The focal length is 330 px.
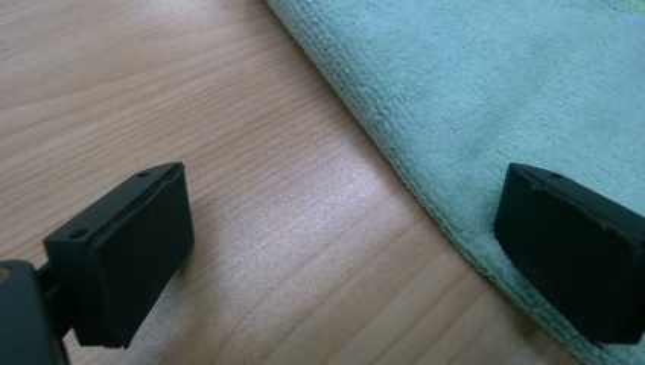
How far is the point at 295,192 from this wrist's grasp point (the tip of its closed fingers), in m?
0.020

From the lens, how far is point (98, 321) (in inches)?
2.34

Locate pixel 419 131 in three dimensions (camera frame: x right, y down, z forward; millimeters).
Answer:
(27, -14, 93)

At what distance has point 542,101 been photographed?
0.337 feet

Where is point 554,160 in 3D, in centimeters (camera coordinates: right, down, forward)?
(6.7, -0.6, 9.4)

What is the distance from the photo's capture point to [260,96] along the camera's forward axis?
0.118 metres

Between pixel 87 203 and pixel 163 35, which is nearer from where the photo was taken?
pixel 87 203

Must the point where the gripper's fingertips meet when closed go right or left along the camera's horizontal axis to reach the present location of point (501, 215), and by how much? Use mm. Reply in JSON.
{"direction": "right", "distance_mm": 35}

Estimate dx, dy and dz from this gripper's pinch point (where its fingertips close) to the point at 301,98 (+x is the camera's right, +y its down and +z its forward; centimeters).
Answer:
(-1.7, -3.2, 0.6)

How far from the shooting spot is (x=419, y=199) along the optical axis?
0.100 meters

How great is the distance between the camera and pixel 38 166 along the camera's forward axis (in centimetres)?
10.5

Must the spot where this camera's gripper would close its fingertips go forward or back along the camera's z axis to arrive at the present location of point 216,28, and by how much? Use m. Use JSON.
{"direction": "forward", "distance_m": 0.019}

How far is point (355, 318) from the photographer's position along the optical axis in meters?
0.089

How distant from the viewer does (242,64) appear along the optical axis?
12.3 centimetres

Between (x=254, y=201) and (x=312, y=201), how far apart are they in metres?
0.018

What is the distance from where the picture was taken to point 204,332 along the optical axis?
0.284 ft

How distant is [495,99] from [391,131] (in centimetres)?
3.6

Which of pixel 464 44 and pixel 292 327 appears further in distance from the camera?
pixel 464 44

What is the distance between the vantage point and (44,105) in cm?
11.4

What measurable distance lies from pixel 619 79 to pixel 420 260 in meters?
0.090

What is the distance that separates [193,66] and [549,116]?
0.122 metres

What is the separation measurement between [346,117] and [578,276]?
7.8cm

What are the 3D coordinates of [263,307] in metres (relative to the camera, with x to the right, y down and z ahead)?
(-0.016, 0.034, 0.089)

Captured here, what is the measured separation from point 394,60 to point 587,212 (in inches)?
2.51
